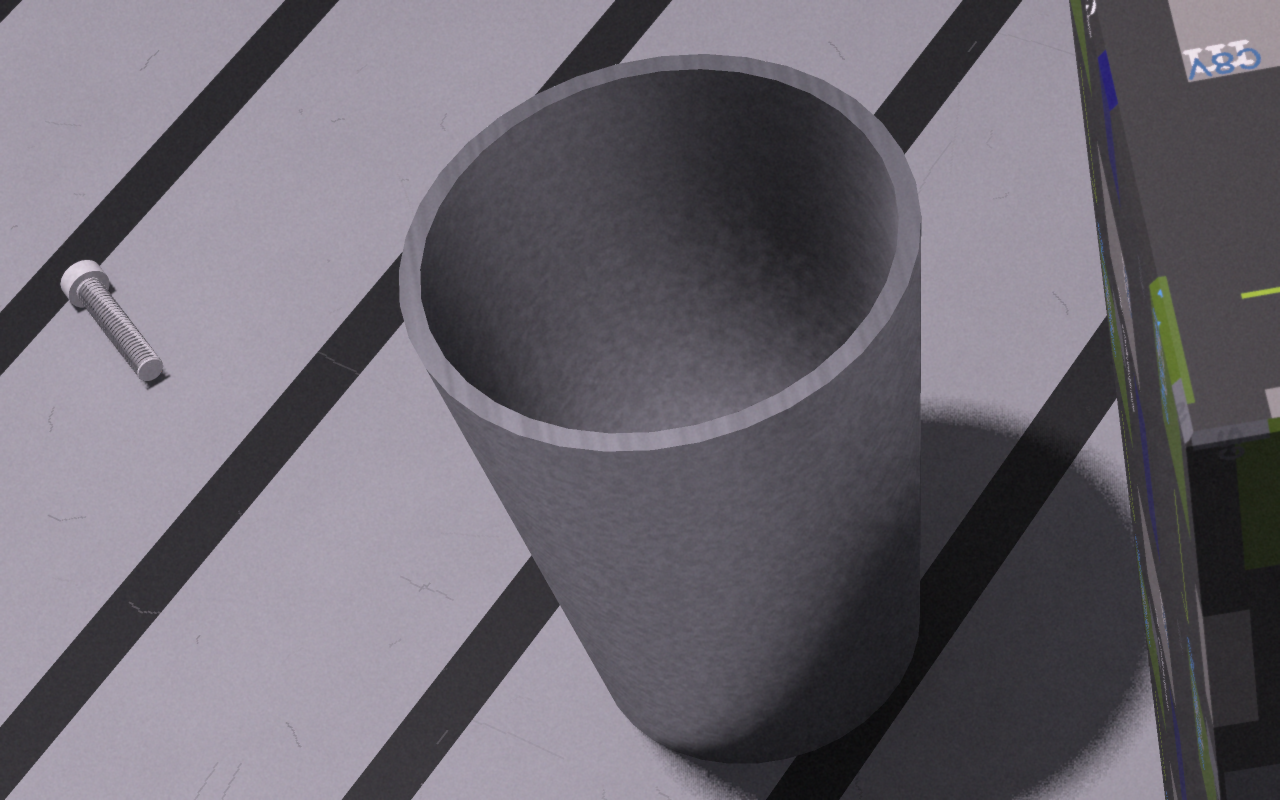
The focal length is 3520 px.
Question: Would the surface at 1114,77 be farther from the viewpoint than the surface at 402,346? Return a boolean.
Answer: false

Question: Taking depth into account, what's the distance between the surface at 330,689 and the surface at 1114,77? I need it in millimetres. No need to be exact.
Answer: 269

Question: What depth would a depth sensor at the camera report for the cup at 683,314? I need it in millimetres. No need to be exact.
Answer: 528

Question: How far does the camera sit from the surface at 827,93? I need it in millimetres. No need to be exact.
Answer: 488

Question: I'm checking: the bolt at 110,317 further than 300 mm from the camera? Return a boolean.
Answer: true

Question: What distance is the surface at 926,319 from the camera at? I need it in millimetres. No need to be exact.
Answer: 577

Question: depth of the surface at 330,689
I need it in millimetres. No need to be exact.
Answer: 551

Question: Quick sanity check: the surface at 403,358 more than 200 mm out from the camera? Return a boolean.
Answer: true

